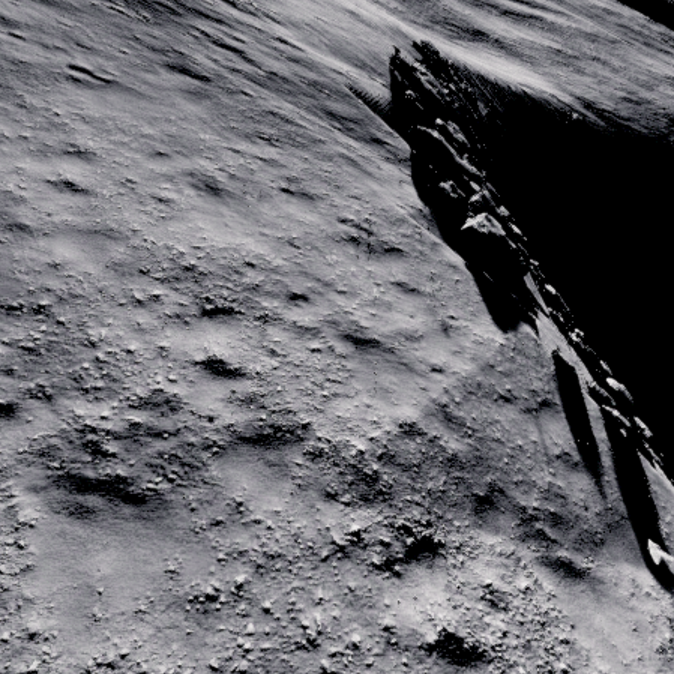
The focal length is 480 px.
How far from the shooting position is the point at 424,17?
63903mm

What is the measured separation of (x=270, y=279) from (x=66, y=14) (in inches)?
378

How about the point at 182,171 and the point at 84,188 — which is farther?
the point at 182,171

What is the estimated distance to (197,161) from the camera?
31.0 ft

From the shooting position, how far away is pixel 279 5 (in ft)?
62.3

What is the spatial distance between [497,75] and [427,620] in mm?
52070

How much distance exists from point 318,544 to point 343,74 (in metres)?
15.8

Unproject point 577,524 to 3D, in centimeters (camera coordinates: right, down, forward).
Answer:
(363, 281, 711)

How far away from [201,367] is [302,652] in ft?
11.0

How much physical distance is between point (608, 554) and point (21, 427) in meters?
7.85

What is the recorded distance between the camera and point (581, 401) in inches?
354

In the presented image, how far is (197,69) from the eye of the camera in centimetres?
1225

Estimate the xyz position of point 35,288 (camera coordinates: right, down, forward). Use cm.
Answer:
(-378, -62, 633)

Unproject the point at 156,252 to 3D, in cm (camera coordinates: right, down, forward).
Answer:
(-269, -129, 742)

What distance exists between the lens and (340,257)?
8.90m

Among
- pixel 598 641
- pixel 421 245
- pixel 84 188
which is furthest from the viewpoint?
pixel 421 245

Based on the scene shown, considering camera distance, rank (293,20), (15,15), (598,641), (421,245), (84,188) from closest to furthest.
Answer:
(598,641) → (84,188) → (421,245) → (15,15) → (293,20)

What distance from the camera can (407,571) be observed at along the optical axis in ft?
17.5

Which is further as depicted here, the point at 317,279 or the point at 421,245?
the point at 421,245

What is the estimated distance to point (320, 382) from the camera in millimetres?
6736

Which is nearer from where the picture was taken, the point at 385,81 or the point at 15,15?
the point at 15,15

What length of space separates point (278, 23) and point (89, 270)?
15.0 m

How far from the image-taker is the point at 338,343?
292 inches
